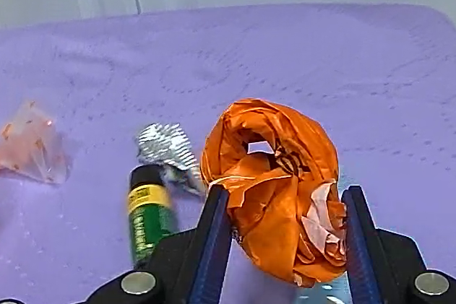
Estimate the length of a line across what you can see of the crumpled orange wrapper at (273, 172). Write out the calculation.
Physical size ≈ 5.7 cm
Edges: (233, 103), (335, 278)
Apparent size = √((335 - 233)² + (278 - 103)²) = 203 px
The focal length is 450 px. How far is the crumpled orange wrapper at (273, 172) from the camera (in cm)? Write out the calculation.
Distance = focal length × physical size / apparent size = 450 × 5.7 / 203 = 12.6 cm
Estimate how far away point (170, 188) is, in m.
0.24
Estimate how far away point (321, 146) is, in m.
0.13
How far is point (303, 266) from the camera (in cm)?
11.3
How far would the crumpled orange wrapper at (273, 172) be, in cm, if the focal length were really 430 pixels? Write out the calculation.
Distance = focal length × physical size / apparent size = 430 × 5.7 / 203 = 12.1 cm
